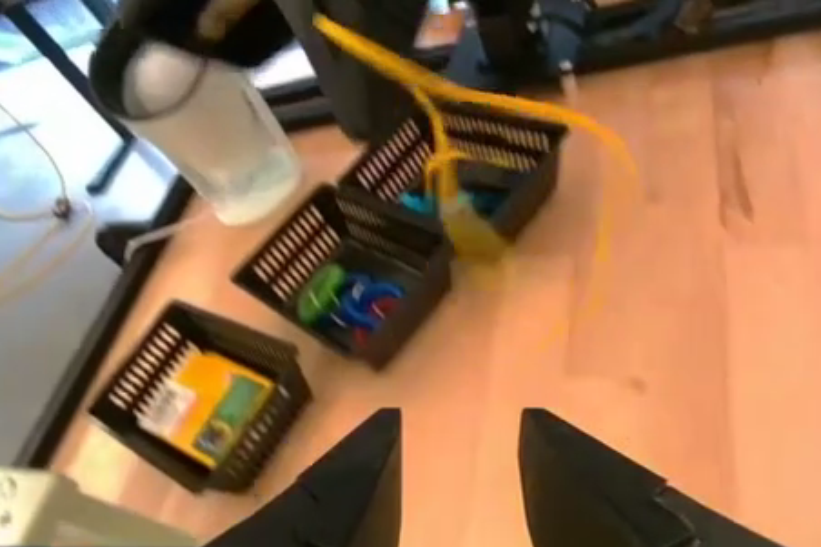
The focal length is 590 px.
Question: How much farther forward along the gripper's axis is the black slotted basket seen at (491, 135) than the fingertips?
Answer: 40.0 cm

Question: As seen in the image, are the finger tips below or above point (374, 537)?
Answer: above

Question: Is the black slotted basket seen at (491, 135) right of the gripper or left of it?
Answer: right

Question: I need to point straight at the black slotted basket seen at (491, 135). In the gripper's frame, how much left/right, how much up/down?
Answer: 5.8 cm right, 4.4 cm up

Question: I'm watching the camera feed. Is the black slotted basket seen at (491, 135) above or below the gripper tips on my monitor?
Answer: above

